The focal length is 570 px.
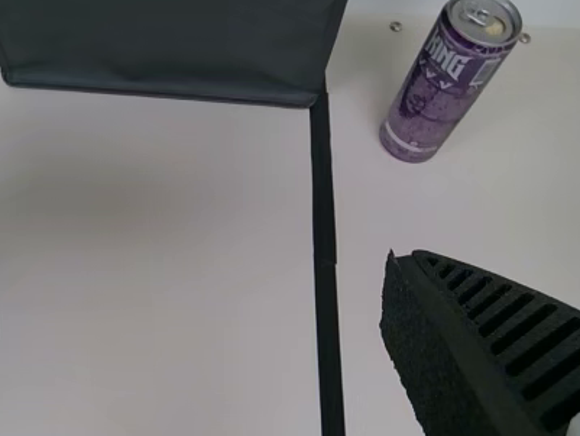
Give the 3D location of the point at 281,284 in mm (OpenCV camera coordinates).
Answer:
(-8, 54, 464)

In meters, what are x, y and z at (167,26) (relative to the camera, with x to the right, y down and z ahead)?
(-0.102, -0.157, 0.463)

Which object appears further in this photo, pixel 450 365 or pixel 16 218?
pixel 16 218

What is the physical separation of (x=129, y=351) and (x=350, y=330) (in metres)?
0.174

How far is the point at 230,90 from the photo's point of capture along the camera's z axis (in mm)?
526

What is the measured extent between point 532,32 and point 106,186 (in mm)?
481

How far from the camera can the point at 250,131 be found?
0.527 metres

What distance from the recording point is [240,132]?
52.4 centimetres

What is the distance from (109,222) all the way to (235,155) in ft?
0.417

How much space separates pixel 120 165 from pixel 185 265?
0.110 m

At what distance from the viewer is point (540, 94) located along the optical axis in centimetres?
60.3

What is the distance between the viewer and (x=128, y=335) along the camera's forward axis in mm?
424

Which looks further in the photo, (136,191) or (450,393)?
(136,191)

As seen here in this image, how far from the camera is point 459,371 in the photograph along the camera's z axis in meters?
0.083

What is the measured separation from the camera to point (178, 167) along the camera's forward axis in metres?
0.497

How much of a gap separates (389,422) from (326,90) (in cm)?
30.8

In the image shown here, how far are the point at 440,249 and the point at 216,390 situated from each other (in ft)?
0.743

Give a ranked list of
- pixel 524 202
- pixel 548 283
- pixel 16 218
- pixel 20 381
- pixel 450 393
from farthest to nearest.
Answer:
1. pixel 524 202
2. pixel 548 283
3. pixel 16 218
4. pixel 20 381
5. pixel 450 393

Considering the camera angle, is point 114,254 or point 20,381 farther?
point 114,254

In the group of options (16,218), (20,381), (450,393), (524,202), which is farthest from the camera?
(524,202)

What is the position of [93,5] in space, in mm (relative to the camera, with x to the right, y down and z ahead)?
(-156, -169, 439)

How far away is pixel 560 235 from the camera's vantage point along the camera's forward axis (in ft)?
1.740

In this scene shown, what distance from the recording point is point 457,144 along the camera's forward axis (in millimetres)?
558
